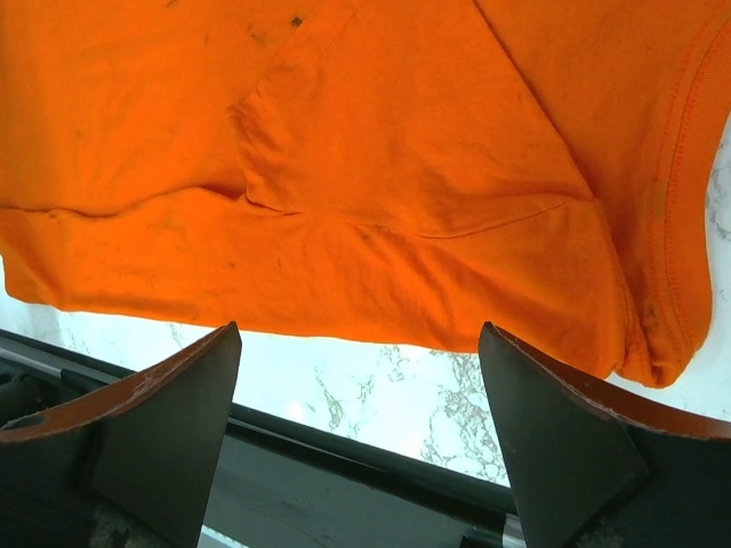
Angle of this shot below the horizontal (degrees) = 60
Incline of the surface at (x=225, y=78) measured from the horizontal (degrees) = 1
